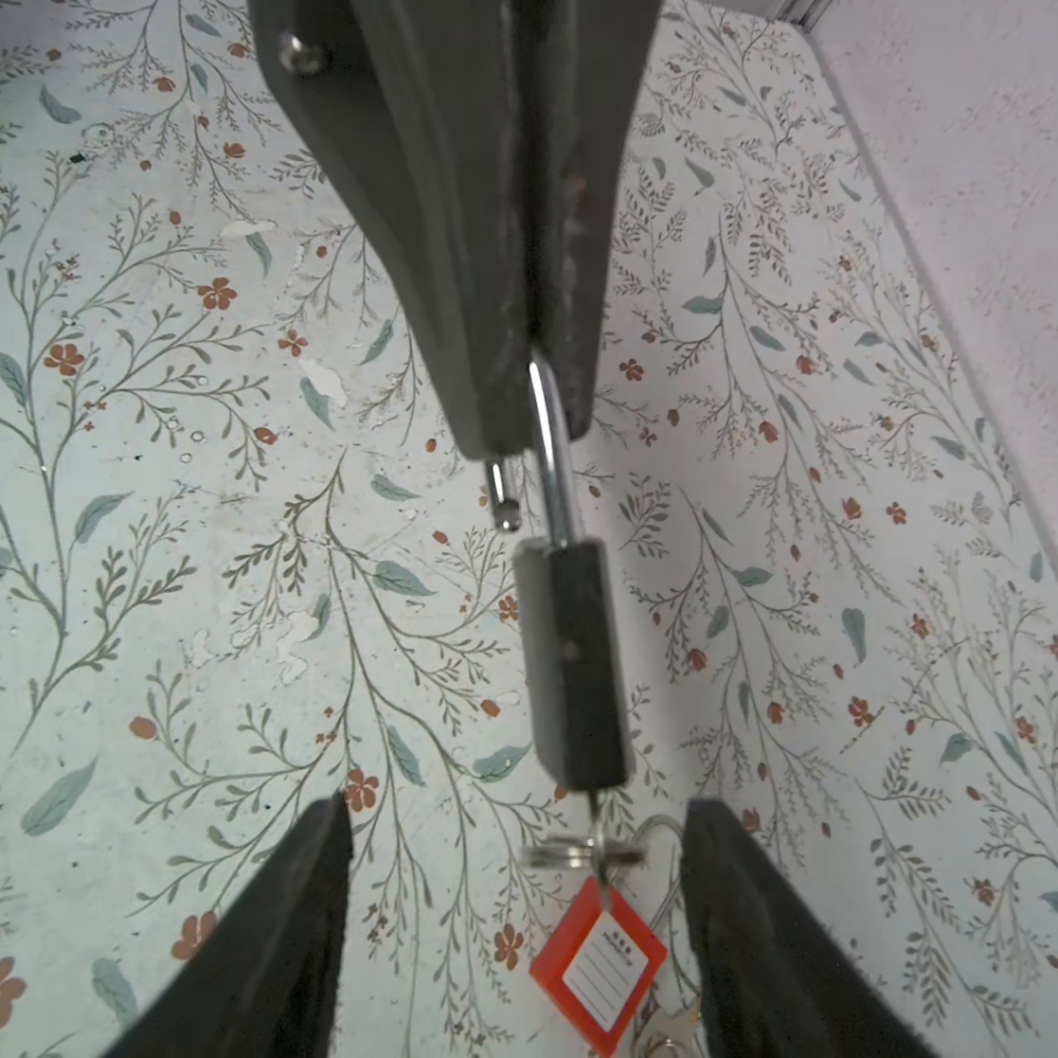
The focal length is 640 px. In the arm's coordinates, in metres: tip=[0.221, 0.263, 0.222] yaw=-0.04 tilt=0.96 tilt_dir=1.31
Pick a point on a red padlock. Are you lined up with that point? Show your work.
Red padlock: pixel (595, 967)
Where the gripper would land, going straight down: (360, 818)
Gap right in the picture ≈ 0.098 m
Gap up in the picture ≈ -0.051 m
Picture right, in the arm's axes = (cos(yaw), sin(yaw)) = (cos(-0.04), sin(-0.04)) = (0.999, -0.040)
Picture up, in the arm's axes = (-sin(yaw), cos(yaw)) = (0.040, 0.999)
Move = gap right × picture right + gap up × picture up = 0.098 × (0.999, -0.040) + (-0.051) × (0.040, 0.999) = (0.096, -0.055) m
Target = tip + move = (0.221, 0.263) + (0.096, -0.055) = (0.317, 0.208) m
Length of the move = √(0.096² + (-0.055)²) = 0.111 m
Lined up (within 0.02 m)? 0.111 ≥ 0.02, so no
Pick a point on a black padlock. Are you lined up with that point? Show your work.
Black padlock: pixel (576, 671)
Where the gripper would land, going straight down: (360, 818)
Gap right in the picture ≈ -0.002 m
Gap up in the picture ≈ 0.018 m
Picture right, in the arm's axes = (cos(yaw), sin(yaw)) = (cos(-0.04), sin(-0.04)) = (0.999, -0.040)
Picture up, in the arm's axes = (-sin(yaw), cos(yaw)) = (0.040, 0.999)
Move = gap right × picture right + gap up × picture up = -0.002 × (0.999, -0.040) + 0.018 × (0.040, 0.999) = (-0.001, 0.018) m
Target = tip + move = (0.221, 0.263) + (-0.001, 0.018) = (0.220, 0.281) m
Length of the move = √((-0.001)² + 0.018²) = 0.018 m
Lined up (within 0.02 m)? 0.018 < 0.02, so yes
